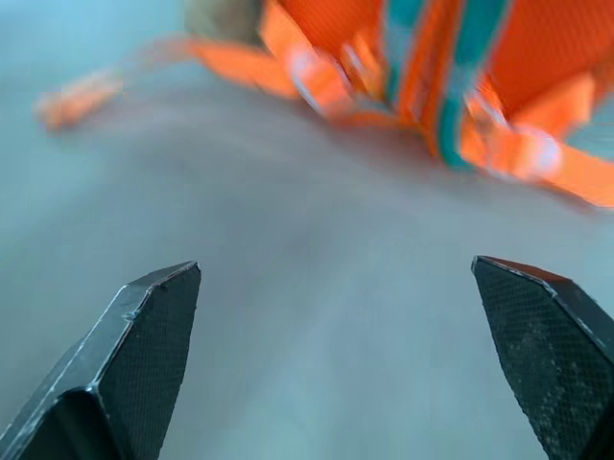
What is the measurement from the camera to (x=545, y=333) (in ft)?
0.236

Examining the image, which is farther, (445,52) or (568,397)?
(445,52)

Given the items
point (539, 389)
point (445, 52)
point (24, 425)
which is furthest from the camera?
point (445, 52)

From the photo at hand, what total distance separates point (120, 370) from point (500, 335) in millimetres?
82

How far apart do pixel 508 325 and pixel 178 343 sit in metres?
0.076

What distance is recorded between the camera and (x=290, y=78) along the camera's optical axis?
247 mm

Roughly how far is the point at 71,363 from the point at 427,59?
0.204 m

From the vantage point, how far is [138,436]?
0.217 ft

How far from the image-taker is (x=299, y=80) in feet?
0.791

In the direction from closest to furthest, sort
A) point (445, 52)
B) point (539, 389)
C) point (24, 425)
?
point (24, 425)
point (539, 389)
point (445, 52)

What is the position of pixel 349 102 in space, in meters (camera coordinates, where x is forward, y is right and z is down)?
(0.243, 0.031, -0.082)

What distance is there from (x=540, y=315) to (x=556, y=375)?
0.036ft

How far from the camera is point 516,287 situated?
82mm

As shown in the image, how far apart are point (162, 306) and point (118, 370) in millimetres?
18

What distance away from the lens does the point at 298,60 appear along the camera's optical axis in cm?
24.0

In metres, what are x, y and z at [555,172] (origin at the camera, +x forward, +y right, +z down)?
(0.214, 0.145, -0.033)

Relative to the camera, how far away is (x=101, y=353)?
0.199 feet

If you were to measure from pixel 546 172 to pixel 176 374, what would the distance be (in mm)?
223

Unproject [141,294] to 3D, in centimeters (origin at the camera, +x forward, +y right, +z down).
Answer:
(7.3, -3.1, 1.3)

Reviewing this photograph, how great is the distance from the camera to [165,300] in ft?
0.261

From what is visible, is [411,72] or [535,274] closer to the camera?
[535,274]

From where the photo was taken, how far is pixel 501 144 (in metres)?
0.212

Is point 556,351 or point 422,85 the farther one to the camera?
point 422,85
